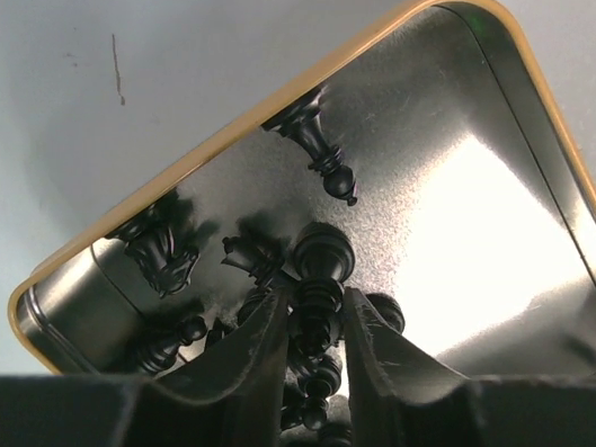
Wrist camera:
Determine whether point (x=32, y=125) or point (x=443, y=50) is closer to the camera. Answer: Point (x=443, y=50)
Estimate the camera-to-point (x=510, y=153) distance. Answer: 15.8 cm
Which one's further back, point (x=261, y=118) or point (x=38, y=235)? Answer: Point (x=38, y=235)
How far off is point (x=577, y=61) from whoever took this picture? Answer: 15.0 cm
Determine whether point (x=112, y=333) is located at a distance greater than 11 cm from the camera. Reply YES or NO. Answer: YES
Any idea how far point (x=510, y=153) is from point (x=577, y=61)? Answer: 3.8 cm
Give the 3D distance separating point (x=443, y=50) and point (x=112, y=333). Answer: 17.1 cm
